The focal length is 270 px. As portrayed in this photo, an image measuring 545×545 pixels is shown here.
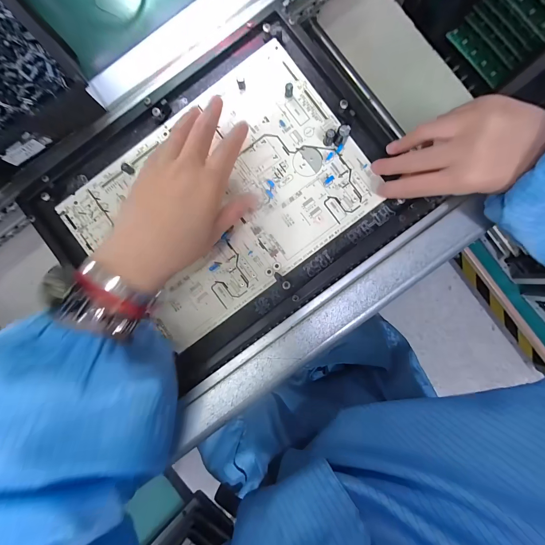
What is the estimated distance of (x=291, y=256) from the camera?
0.28 metres

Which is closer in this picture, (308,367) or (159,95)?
(159,95)

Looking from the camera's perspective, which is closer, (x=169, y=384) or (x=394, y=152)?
(x=169, y=384)

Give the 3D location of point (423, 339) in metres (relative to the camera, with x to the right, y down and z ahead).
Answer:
(0.575, 0.256, 1.033)

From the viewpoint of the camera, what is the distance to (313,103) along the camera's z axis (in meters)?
0.28

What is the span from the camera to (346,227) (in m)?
0.27

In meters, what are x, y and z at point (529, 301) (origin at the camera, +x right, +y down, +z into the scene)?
(0.802, 0.092, 0.846)

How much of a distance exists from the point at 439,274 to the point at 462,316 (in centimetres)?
19.6

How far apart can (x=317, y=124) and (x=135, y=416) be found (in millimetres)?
297

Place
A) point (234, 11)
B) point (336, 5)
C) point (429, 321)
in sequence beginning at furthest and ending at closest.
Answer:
1. point (429, 321)
2. point (336, 5)
3. point (234, 11)

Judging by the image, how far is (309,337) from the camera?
26.2 cm

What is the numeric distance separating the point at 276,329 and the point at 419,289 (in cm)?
93.0

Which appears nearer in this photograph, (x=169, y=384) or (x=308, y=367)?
(x=169, y=384)

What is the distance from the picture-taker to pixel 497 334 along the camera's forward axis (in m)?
1.04

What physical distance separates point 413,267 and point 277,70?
242mm

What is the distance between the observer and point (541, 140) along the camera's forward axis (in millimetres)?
194

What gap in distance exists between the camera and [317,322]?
262 millimetres

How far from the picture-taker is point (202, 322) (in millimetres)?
276

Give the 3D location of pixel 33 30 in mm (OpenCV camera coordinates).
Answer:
(-166, -168, 187)

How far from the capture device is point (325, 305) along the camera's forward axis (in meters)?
0.26

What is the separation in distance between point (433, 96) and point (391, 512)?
48.3 centimetres

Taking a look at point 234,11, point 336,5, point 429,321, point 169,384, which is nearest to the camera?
point 169,384

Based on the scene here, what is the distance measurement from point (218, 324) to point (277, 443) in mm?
206
